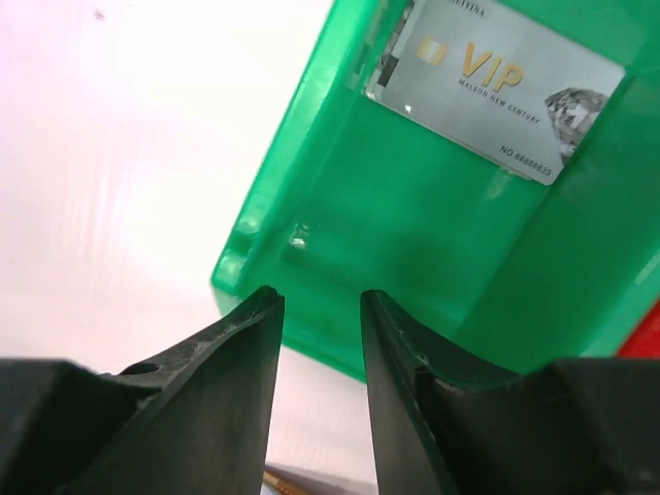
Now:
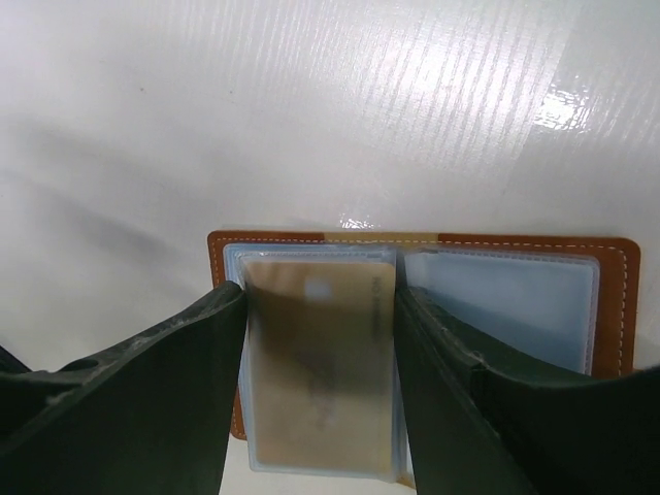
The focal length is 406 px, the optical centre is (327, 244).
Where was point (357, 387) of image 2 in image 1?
out of view
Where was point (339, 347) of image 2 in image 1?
out of view
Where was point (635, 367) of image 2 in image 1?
out of view
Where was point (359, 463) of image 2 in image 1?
out of view
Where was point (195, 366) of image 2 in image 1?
on the gripper
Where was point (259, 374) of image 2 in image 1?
out of view
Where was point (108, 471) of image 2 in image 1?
on the gripper
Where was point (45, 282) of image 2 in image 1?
out of view
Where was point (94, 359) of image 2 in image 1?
on the gripper
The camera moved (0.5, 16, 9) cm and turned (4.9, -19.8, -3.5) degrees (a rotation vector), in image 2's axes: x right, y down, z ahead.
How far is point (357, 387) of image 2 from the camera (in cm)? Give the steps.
Match in image 1: out of view, so can't triangulate
Estimated depth ≈ 15.0 cm
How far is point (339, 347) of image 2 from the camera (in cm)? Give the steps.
Match in image 1: out of view, so can't triangulate
Estimated depth ≈ 14.9 cm
